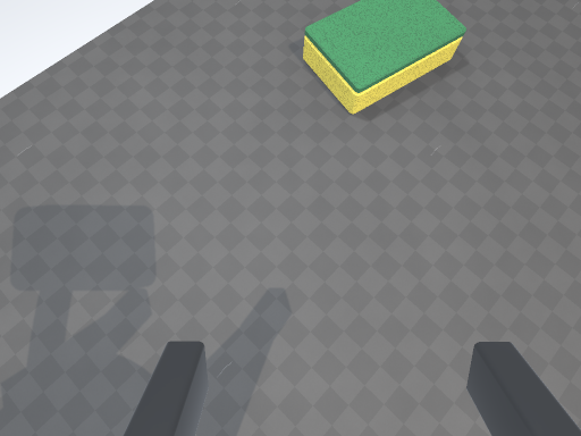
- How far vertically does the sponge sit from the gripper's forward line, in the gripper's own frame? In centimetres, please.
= 8.4 up
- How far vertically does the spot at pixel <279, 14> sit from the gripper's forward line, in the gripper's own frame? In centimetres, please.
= 11.2 up
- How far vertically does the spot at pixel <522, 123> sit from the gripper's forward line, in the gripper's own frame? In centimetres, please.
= 3.4 up
